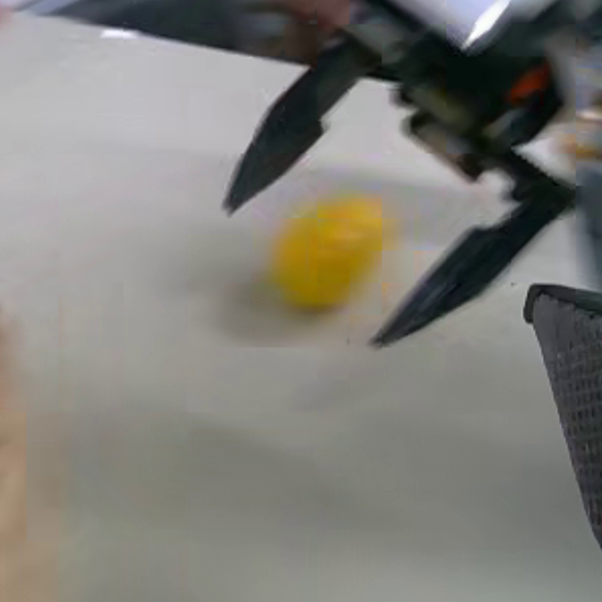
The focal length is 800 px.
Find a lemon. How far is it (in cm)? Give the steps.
Pixel: (330, 249)
Opposite edges: (282, 296), (378, 201)
Size in pixels = √((378 - 282)² + (296 - 201)²) = 135 px
True size ≈ 6.5 cm
Distance from the camera = focal length · true size / size in pixels = 800 · 6.5 / 135 = 38.5 cm
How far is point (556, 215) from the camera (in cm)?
28.1
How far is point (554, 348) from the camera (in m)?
0.095
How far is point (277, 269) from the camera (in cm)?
36.7
